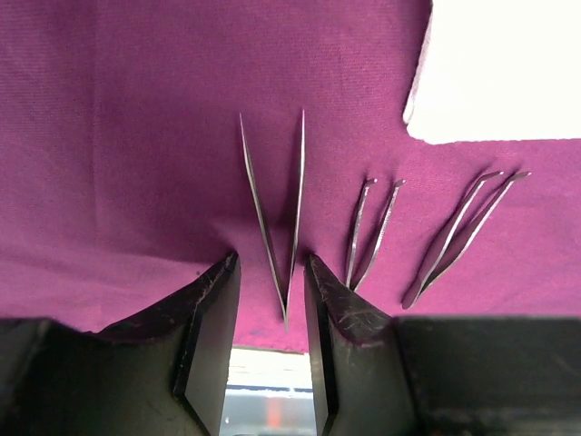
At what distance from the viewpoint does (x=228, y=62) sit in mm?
79

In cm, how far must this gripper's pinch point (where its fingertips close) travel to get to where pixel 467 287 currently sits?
10.2

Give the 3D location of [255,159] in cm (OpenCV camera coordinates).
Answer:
(-0.8, -1.8, 10.2)

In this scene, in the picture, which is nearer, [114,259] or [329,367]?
[329,367]

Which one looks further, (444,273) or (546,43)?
(444,273)

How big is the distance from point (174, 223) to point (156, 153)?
1.25 inches

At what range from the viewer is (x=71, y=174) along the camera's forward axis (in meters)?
0.10

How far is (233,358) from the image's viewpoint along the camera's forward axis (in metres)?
0.25

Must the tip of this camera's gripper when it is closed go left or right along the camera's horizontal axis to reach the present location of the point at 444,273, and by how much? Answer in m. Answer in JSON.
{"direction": "right", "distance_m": 0.080}

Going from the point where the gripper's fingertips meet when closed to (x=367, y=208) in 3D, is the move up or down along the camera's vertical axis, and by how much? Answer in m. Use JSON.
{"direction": "up", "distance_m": 0.021}

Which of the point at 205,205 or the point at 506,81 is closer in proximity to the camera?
the point at 506,81

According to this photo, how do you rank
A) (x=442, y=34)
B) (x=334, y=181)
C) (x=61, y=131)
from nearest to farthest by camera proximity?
(x=442, y=34) < (x=61, y=131) < (x=334, y=181)

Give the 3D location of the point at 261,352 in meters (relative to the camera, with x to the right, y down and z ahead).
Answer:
(-0.015, 0.088, 0.239)

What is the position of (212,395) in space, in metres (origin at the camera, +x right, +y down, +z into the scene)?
(-0.021, 0.052, 0.106)

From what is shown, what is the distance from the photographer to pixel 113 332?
67 mm

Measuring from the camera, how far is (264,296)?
0.17m

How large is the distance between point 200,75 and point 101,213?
6.2 centimetres

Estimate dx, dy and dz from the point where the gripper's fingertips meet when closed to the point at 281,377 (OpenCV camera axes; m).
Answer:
(0.004, 0.120, 0.162)

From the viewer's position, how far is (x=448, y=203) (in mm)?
123

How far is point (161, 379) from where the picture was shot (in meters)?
0.06

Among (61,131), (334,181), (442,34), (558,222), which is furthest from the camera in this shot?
(558,222)

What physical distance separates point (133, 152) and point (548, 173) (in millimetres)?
127

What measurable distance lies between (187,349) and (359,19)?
80mm

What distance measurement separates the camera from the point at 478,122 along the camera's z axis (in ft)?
0.28

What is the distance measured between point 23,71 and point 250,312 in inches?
5.47

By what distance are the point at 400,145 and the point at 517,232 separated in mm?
76

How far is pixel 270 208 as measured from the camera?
0.392 feet
